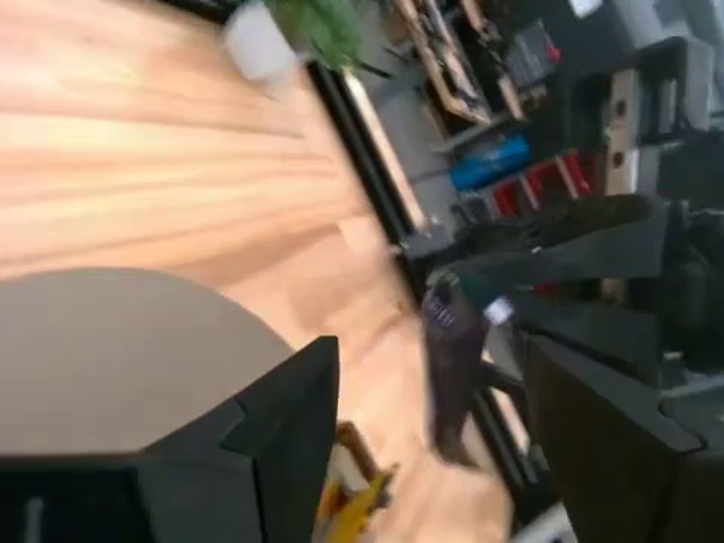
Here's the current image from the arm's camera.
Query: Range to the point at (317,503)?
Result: 8.9 centimetres.
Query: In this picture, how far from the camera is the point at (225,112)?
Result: 48.8 centimetres.
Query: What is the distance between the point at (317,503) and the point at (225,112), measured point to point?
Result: 46.3 centimetres.
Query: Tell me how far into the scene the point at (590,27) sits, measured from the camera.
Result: 403.6 centimetres.
